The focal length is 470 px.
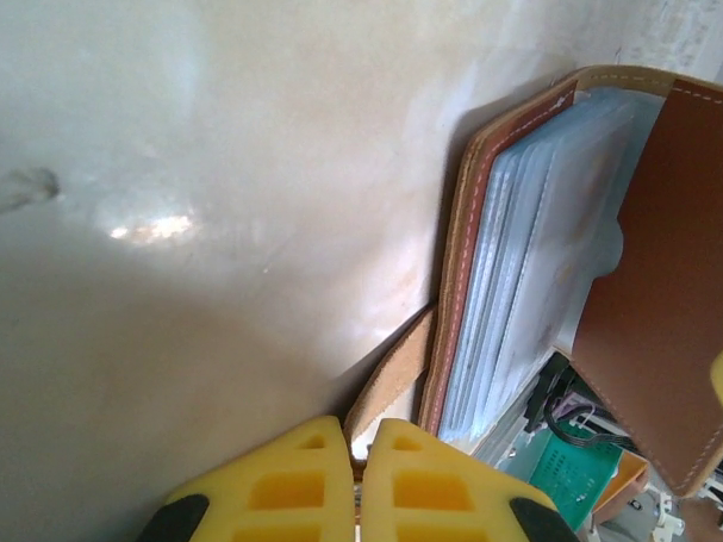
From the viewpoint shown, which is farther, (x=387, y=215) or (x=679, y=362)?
(x=679, y=362)

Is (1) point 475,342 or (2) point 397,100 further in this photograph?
(1) point 475,342

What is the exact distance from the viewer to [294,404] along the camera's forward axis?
0.266 ft

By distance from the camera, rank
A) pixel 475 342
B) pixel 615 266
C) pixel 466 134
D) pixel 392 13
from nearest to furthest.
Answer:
pixel 392 13 < pixel 466 134 < pixel 475 342 < pixel 615 266

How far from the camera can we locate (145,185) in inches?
1.71

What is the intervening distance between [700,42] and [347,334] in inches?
13.65

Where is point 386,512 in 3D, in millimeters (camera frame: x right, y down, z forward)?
(3, 31, 59)

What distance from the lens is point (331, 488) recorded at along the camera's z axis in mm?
65

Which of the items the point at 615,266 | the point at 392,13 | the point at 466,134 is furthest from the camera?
the point at 615,266

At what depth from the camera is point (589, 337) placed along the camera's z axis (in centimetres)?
15.9

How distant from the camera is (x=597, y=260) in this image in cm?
14.3

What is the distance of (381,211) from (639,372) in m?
0.110

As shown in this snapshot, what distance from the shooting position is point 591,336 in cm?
15.8

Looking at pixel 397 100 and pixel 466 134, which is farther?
pixel 466 134

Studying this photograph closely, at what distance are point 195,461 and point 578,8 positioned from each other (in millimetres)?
126

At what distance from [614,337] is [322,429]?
0.353ft

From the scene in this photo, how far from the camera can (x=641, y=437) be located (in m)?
0.145

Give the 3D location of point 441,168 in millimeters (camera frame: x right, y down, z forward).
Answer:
(15, -19, 89)

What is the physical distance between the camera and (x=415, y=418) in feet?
0.432

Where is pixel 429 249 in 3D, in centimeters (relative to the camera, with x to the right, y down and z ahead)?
(1.4, -0.5, 10.0)

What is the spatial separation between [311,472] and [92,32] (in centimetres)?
6.1

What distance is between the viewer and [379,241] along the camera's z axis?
0.268 ft
